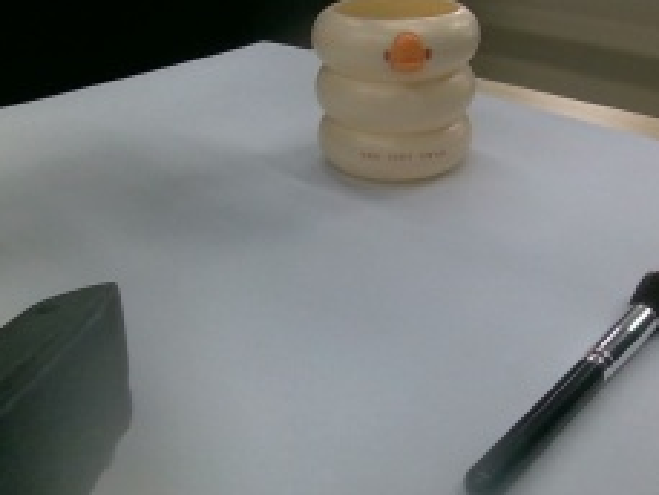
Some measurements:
Question: Is pixel (x=516, y=7) at a shallower depth than pixel (x=67, y=96)?
Options: Yes | No
Answer: No

Question: Could you check if pixel (x=142, y=211) is closer to the camera than 530mm?
Options: Yes | No
Answer: Yes

Question: the depth at pixel (x=44, y=338)?
Options: 74mm | 135mm | 246mm
Answer: 74mm

Question: Where along the depth axis is pixel (x=369, y=128), counting from the camera?
Options: 160mm | 376mm | 104mm | 245mm
Answer: 376mm

Question: Is it the case that pixel (x=605, y=482) is closer to the camera than pixel (x=228, y=56)?
Options: No | Yes
Answer: Yes

Question: Find the distance between pixel (x=369, y=128) and pixel (x=605, y=482).
Options: 139mm | 242mm
Answer: 242mm

